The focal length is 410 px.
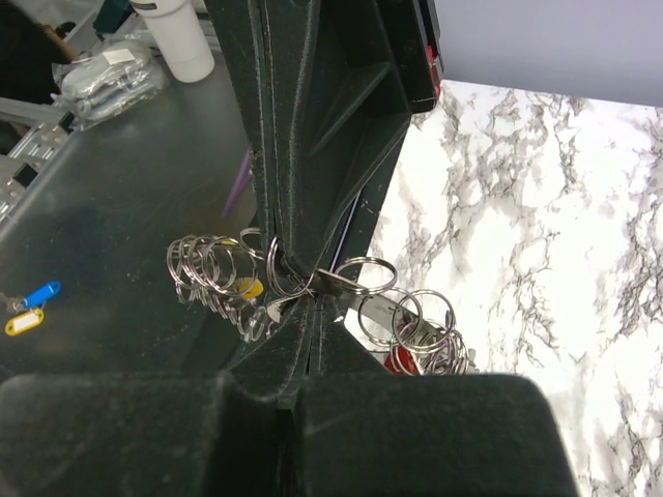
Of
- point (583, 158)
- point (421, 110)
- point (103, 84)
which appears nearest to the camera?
point (421, 110)

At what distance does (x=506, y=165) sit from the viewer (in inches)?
21.79

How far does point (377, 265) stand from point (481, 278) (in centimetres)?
12.3

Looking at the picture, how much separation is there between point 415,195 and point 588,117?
0.283 m

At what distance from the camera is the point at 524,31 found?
580mm

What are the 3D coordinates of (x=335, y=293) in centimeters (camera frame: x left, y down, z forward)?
(0.0, 1.5, 14.6)

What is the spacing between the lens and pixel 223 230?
0.551 metres

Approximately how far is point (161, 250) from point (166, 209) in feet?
0.218

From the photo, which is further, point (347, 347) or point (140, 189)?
point (140, 189)

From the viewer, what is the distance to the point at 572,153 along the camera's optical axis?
550 mm

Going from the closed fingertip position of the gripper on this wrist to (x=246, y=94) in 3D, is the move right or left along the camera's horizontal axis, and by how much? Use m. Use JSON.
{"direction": "left", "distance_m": 0.020}

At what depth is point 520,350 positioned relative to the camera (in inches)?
17.11

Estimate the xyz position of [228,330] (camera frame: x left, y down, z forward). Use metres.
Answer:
(0.125, 0.095, 0.481)

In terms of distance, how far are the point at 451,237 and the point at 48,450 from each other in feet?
1.669

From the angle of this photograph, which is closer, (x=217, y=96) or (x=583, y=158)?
(x=583, y=158)

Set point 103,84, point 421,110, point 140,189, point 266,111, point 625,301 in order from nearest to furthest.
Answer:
point 266,111, point 421,110, point 625,301, point 140,189, point 103,84

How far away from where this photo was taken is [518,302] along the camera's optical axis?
0.460 metres

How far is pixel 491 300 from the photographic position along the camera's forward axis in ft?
1.525

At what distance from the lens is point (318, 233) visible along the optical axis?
0.129 metres

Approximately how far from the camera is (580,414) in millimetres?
399

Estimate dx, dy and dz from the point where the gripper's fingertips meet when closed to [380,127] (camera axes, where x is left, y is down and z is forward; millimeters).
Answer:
(-24, -66, 5)

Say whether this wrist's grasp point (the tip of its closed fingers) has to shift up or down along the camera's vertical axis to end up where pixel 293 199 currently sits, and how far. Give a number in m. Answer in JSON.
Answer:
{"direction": "up", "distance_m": 0.035}

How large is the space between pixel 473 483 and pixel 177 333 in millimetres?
506

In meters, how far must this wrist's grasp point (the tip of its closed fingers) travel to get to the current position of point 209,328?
0.373

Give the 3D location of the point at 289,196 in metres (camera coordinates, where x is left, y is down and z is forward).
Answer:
(0.013, -0.016, 0.118)

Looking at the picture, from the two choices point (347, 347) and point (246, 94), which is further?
point (246, 94)

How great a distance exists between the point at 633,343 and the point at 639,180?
22.3 centimetres
